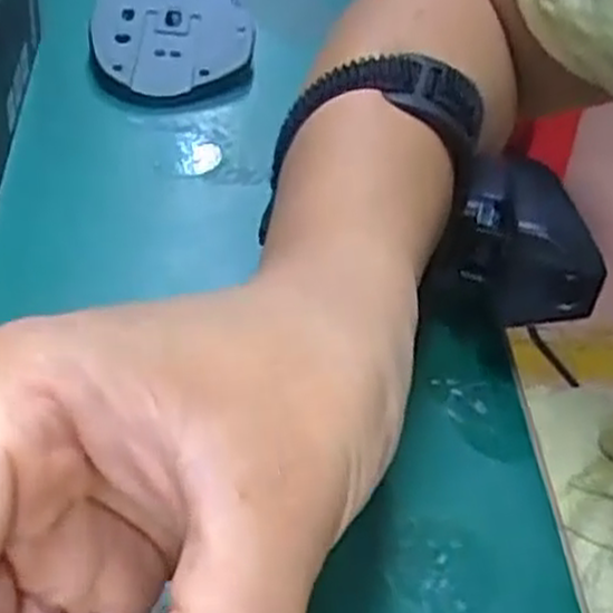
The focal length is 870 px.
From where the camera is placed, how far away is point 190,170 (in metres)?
0.342

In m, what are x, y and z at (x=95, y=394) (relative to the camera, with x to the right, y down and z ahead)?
(-0.033, 0.014, 0.133)

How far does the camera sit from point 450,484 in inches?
9.83

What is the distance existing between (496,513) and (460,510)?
0.40 inches

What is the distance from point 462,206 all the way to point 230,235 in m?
0.087

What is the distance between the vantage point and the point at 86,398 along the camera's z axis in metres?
0.132

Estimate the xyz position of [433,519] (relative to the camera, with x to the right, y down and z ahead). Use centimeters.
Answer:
(3.4, 5.8, 24.0)

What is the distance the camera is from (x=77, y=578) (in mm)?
147

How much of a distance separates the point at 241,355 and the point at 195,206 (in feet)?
0.618

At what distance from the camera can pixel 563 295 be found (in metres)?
0.262

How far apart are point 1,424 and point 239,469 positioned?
1.44 inches

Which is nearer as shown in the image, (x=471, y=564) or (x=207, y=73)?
(x=471, y=564)

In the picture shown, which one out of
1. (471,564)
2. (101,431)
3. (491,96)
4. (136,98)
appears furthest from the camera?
(136,98)

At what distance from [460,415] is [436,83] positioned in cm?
10.0

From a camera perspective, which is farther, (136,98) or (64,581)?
(136,98)

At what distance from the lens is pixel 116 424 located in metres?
0.133

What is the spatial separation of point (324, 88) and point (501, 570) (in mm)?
143

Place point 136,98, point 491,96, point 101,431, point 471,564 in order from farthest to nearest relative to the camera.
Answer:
point 136,98 → point 491,96 → point 471,564 → point 101,431

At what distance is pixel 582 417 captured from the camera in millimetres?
387

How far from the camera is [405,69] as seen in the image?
262mm

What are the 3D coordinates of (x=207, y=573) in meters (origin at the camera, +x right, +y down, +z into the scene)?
(-0.014, 0.038, 0.123)

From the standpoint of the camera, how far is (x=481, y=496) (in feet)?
0.817

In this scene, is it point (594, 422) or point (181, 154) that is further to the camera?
point (594, 422)
